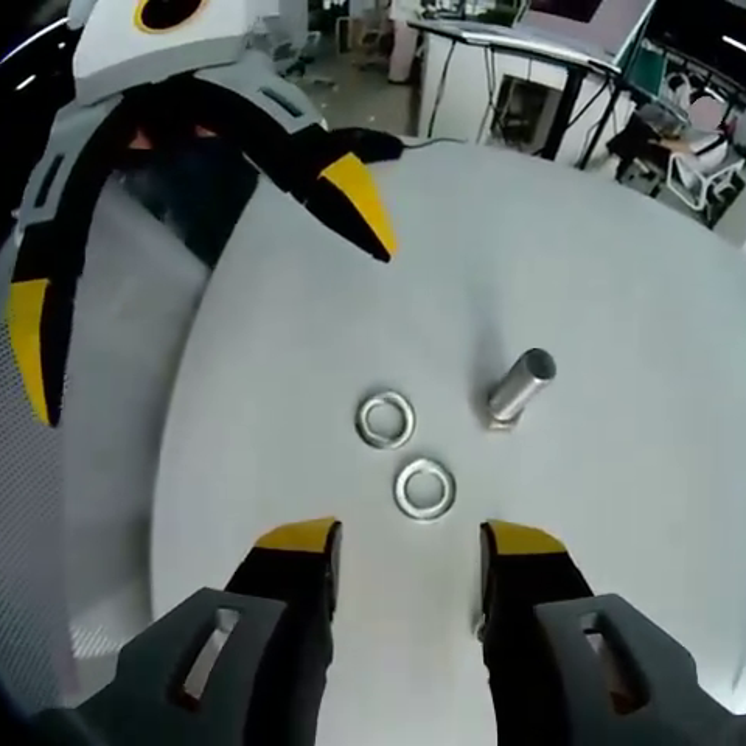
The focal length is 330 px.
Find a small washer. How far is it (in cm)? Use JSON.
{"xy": [423, 465], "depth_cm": 18.3}
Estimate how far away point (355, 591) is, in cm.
15.2
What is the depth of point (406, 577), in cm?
15.7
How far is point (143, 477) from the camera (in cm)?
17.0
